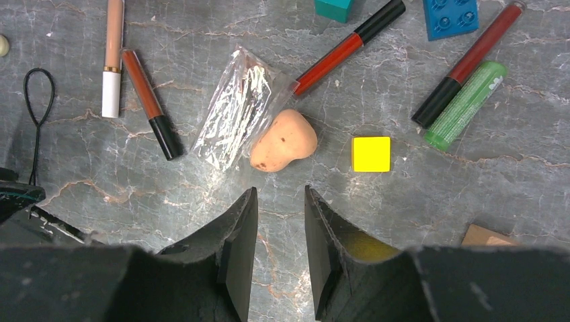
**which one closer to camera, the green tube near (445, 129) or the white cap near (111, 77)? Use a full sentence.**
The green tube near (445, 129) and the white cap near (111, 77) differ in depth, and the closer of them is the green tube.

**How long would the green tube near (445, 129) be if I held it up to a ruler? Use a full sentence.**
At its longest, the green tube near (445, 129) measures roughly 7.0 centimeters.

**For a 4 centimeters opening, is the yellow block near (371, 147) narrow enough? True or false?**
True

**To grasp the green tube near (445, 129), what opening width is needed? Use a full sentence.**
From the image, the width of the green tube near (445, 129) is estimated at 1.7 centimeters.

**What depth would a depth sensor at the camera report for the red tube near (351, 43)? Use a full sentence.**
From the lens, the red tube near (351, 43) is about 21.6 centimeters away.

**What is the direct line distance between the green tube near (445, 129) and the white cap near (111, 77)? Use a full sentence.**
The direct distance between the green tube near (445, 129) and the white cap near (111, 77) works out to 27.2 centimeters.

